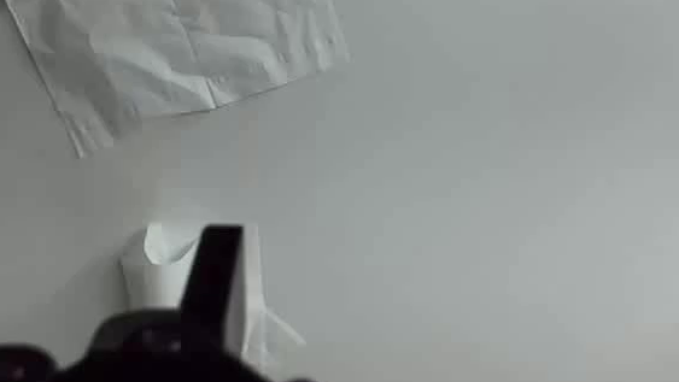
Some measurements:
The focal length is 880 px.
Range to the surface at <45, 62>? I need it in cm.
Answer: Approximately 60.9 cm.
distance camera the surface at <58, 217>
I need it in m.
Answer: Depth: 0.648 m.
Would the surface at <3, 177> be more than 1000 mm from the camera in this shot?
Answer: No
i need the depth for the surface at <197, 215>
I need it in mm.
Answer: I'd estimate 656 mm.
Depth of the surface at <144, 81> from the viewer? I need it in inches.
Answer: About 24.3 in.
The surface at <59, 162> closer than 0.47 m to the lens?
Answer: No
